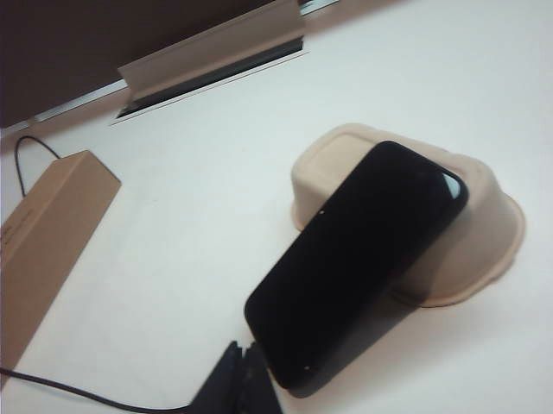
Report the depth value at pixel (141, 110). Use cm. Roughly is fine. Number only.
71
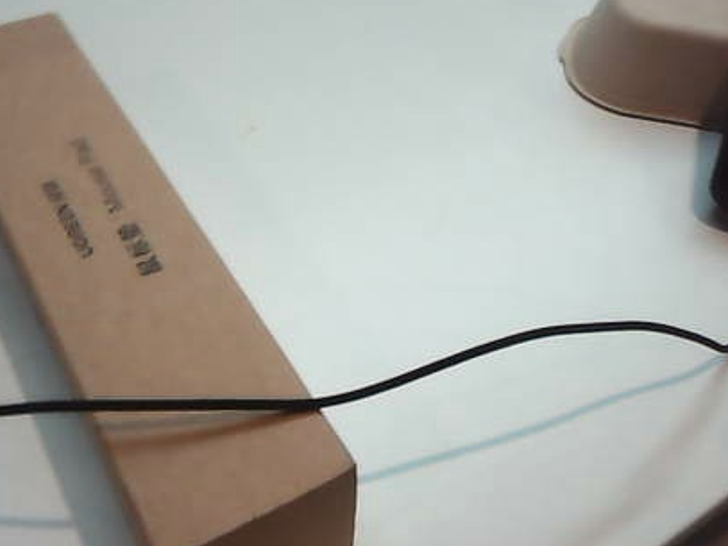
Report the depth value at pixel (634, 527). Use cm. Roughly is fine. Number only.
32
